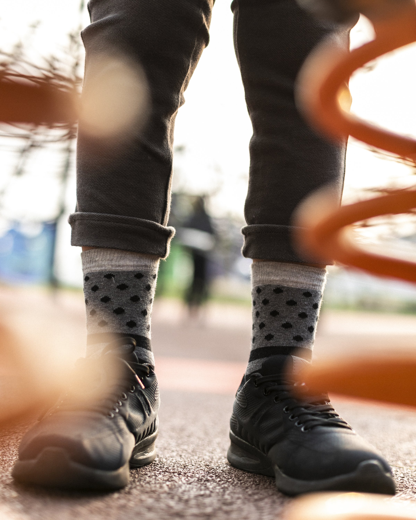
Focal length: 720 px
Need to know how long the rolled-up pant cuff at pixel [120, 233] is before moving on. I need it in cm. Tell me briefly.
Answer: It comes to about 11.6 cm.
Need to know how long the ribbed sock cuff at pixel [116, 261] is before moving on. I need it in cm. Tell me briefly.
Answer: It comes to about 9.0 cm.
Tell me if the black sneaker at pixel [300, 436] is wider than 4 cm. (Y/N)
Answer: Y
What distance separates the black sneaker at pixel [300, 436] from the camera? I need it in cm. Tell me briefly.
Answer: Around 75.5 cm.
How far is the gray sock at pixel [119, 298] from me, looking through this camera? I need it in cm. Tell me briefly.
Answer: Roughly 83.8 cm from the viewpoint.
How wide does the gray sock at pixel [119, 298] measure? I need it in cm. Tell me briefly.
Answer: About 8.1 cm.
